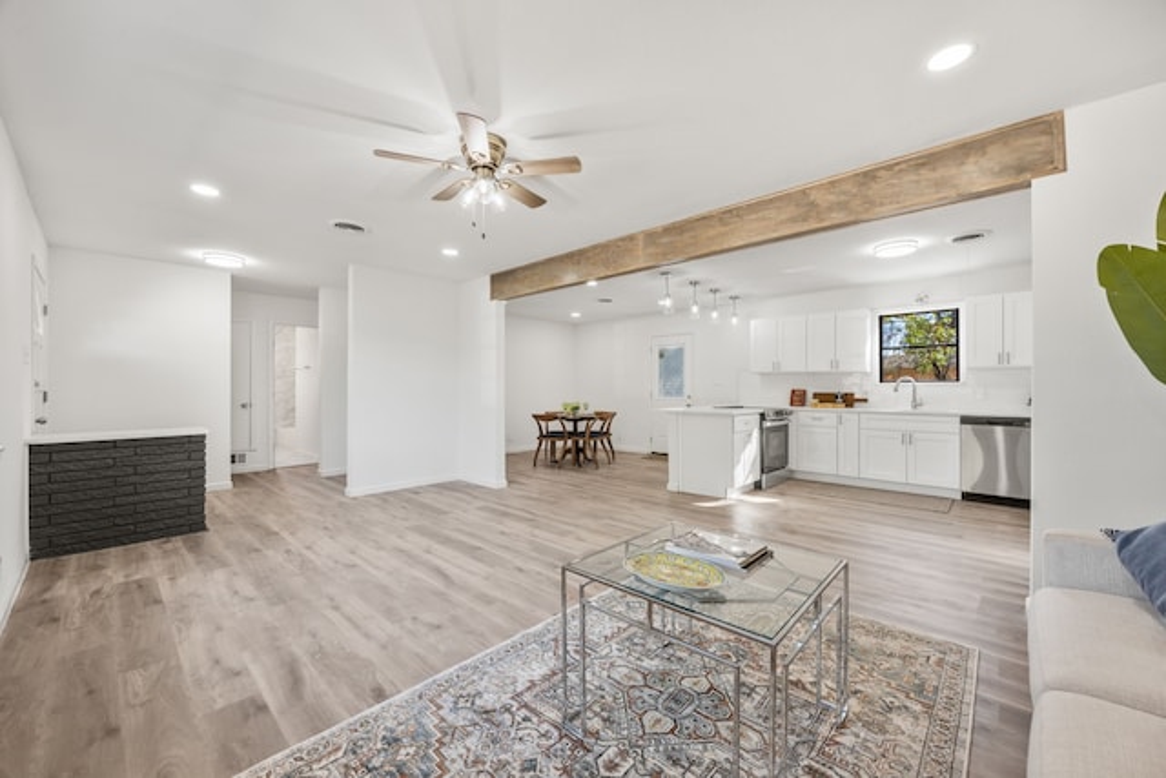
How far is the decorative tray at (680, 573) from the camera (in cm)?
169.9
